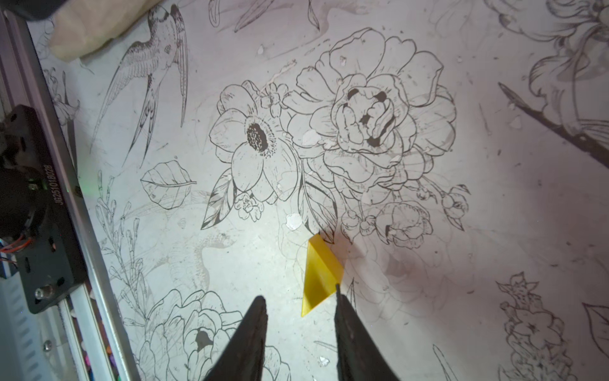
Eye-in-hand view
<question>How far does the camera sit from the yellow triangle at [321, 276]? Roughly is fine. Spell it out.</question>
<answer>One hundred eighteen millimetres.</answer>
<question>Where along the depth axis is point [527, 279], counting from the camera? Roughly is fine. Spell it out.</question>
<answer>One hundred eighteen millimetres.</answer>
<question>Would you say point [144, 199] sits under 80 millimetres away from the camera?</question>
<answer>Nope.</answer>
